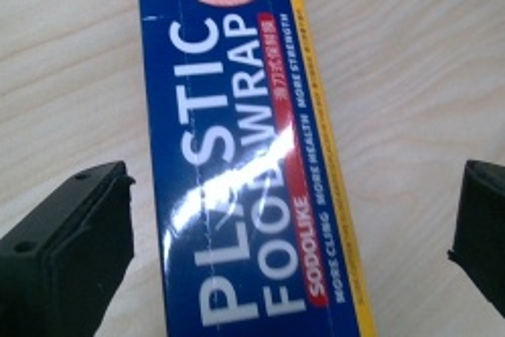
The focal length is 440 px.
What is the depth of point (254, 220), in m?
0.116
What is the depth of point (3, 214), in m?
0.156
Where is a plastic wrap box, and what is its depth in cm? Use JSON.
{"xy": [248, 220], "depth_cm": 11.5}
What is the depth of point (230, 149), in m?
0.120
